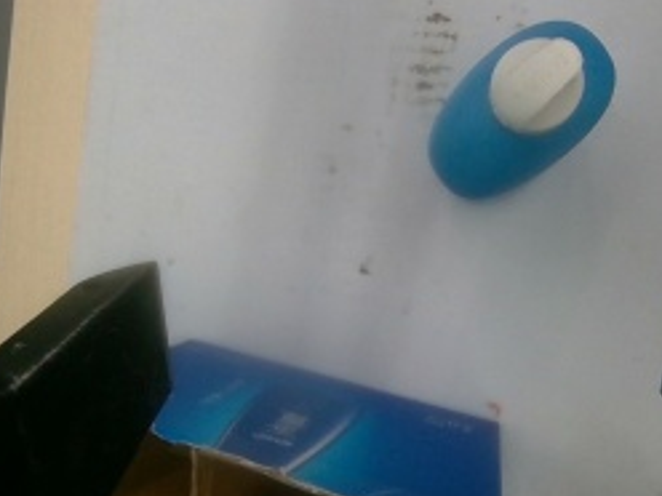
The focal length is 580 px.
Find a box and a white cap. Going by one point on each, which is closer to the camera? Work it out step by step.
Box: pixel (313, 484), depth ~ 27.3 cm
White cap: pixel (535, 92), depth ~ 20.2 cm
Depths: 20.2 < 27.3
Answer: white cap
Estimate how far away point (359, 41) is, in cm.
40.5
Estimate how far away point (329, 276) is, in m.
0.427
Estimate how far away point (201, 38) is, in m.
0.430
